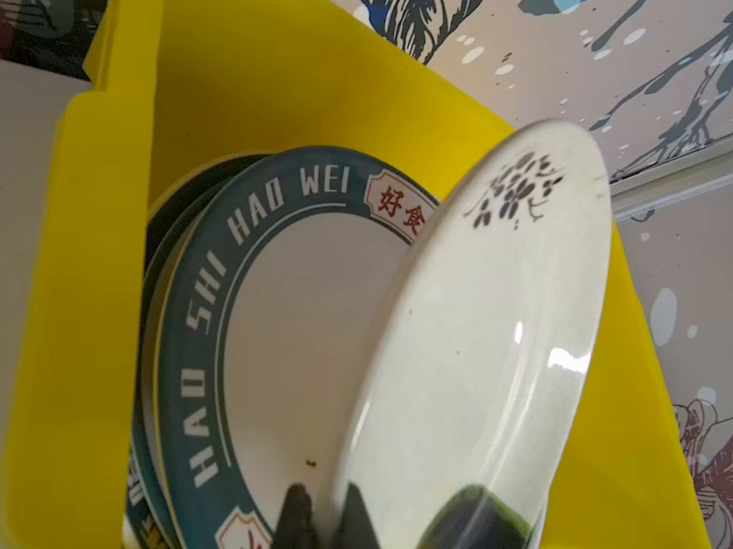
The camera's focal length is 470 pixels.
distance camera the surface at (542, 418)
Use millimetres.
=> It's about 196 mm away.
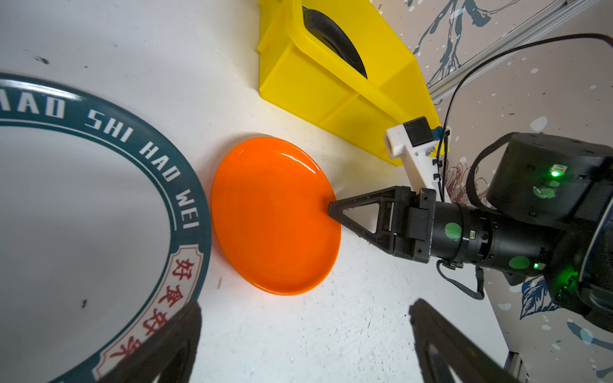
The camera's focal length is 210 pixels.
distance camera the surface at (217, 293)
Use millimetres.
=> It's about 168 mm away.
